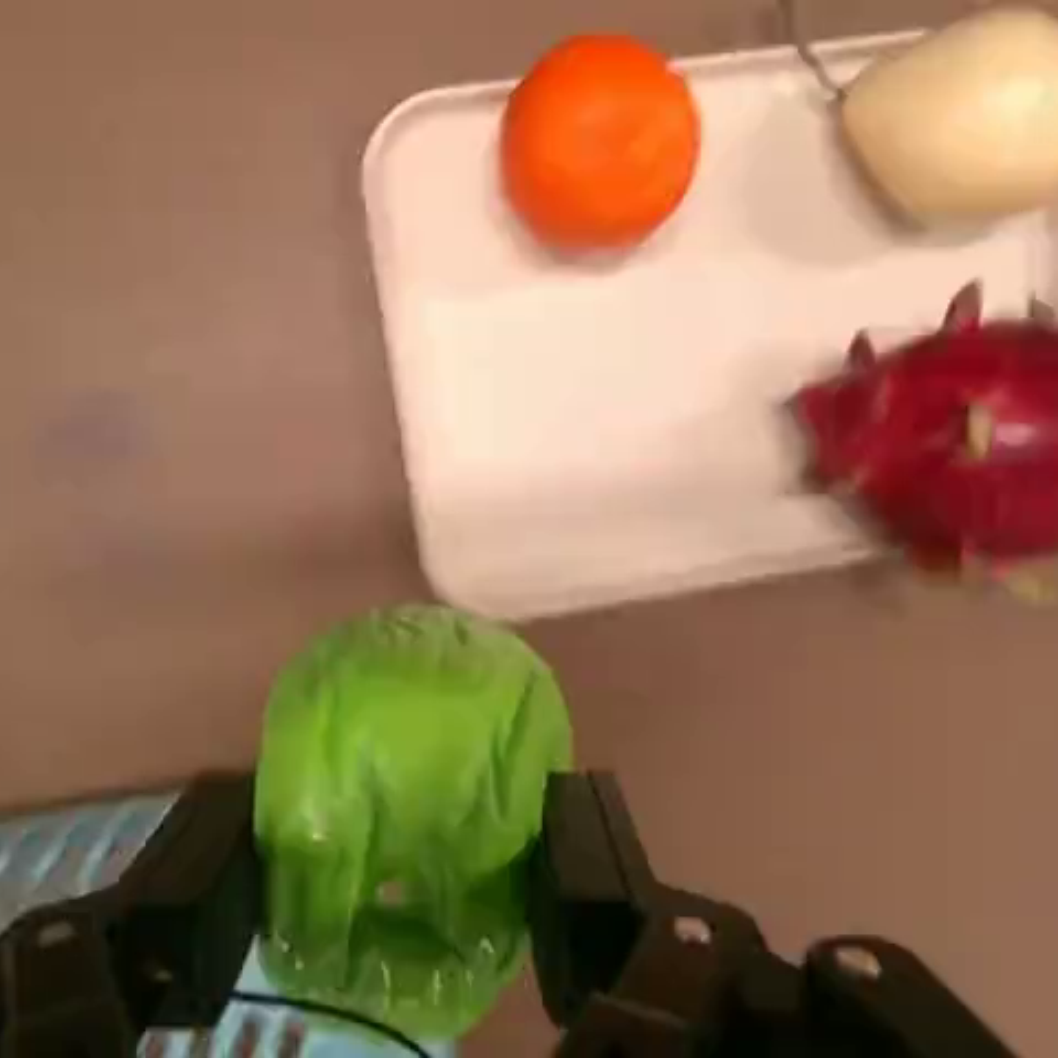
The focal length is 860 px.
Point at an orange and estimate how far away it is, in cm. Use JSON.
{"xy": [598, 148], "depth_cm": 28.9}
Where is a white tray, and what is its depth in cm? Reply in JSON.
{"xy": [602, 457], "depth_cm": 37.2}
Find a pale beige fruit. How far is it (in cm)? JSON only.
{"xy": [975, 122], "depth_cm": 31.1}
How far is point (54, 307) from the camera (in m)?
0.343
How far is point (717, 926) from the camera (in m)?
0.098
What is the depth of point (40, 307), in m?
0.342
